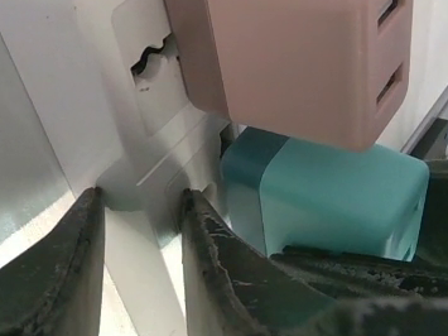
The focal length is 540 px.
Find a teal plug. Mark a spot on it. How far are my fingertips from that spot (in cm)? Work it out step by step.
Where the fingertips would meet: pixel (143, 199), depth: about 14.9 cm
Teal plug: pixel (318, 196), depth: about 12.7 cm
Ahead = object depth - fingertip depth = 12.7 - 14.9 = -2.2 cm
Right of the fingertips: about 4.1 cm
Down from the fingertips: about -0.3 cm
Distance = sqrt(ahead^2 + right^2 + down^2) = sqrt((-2.2)^2 + 4.1^2 + (-0.3)^2) = 4.7 cm
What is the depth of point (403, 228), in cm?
12.5
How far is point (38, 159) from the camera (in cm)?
14.5
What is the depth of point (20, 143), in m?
0.139
